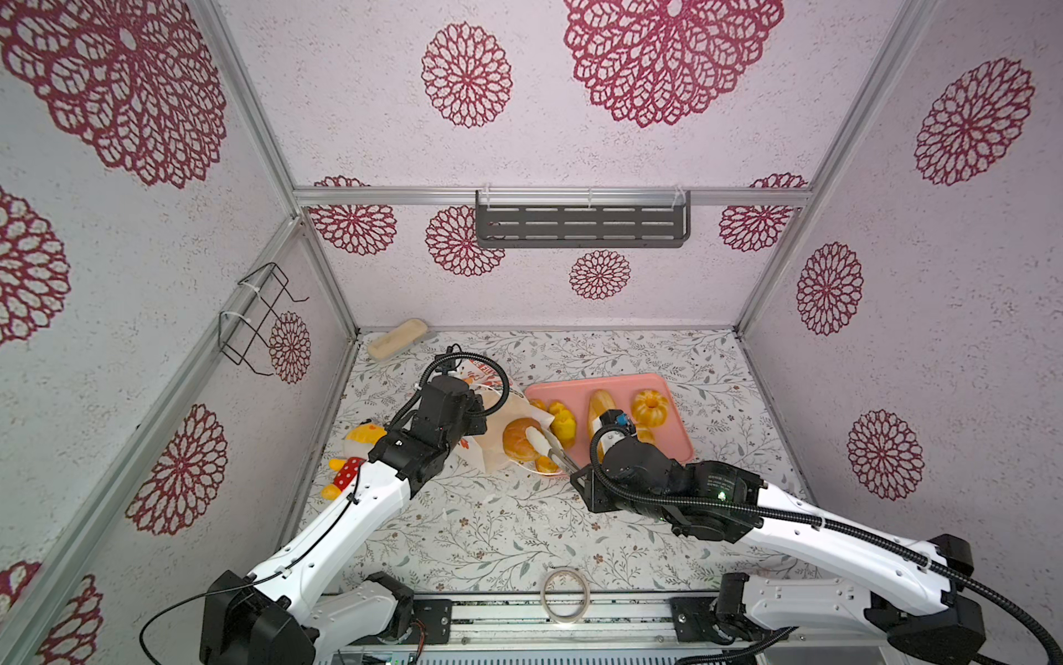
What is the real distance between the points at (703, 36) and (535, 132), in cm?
33.8
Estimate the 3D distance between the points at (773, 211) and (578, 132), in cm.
52.4
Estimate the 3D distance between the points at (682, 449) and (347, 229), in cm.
98.2
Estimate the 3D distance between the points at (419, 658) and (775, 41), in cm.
127.0
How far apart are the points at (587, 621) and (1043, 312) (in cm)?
82.1
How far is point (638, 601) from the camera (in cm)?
78.9
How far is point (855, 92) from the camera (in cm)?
80.0
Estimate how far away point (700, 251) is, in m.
1.090
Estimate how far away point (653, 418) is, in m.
1.007
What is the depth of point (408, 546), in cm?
84.6
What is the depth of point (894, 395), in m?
0.771
